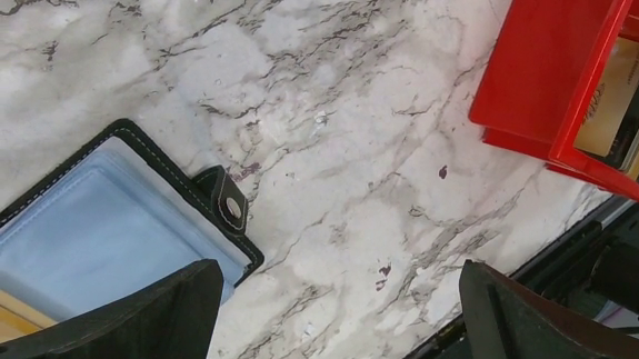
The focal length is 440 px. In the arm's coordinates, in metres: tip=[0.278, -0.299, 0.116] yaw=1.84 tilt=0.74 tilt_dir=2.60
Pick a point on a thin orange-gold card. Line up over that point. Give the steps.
Thin orange-gold card: at (623, 71)
Spot straight below the gripper: (241, 193)
Gap right in the image ≈ 0.289 m
Gap up in the image ≈ 0.050 m
Image right, in the arm's axes = (cos(yaw), sin(yaw)) = (cos(1.84), sin(1.84)) = (-0.266, 0.964)
Image up, in the arm's axes = (-sin(yaw), cos(yaw)) = (-0.964, -0.266)
Move = gap right · image right + gap up · image up = 0.289 · (-0.266, 0.964) + 0.050 · (-0.964, -0.266) = (-0.125, 0.265) m
Goal = tip + move = (0.278, -0.299) + (-0.125, 0.265) = (0.153, -0.034) m
Length of the move = √((-0.125)² + 0.265²) = 0.293 m
Lined up already (within 0.02 m)? 0.293 ≥ 0.02, so no
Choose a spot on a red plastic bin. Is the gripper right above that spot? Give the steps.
Red plastic bin: at (569, 13)
Spot straight below the gripper: (241, 193)
Gap right in the image ≈ 0.183 m
Gap up in the image ≈ 0.087 m
Image right, in the arm's axes = (cos(yaw), sin(yaw)) = (cos(1.84), sin(1.84)) = (-0.266, 0.964)
Image up, in the arm's axes = (-sin(yaw), cos(yaw)) = (-0.964, -0.266)
Move = gap right · image right + gap up · image up = 0.183 · (-0.266, 0.964) + 0.087 · (-0.964, -0.266) = (-0.133, 0.153) m
Goal = tip + move = (0.278, -0.299) + (-0.133, 0.153) = (0.145, -0.146) m
Length of the move = √((-0.133)² + 0.153²) = 0.203 m
Lined up (within 0.02 m)? 0.203 ≥ 0.02, so no
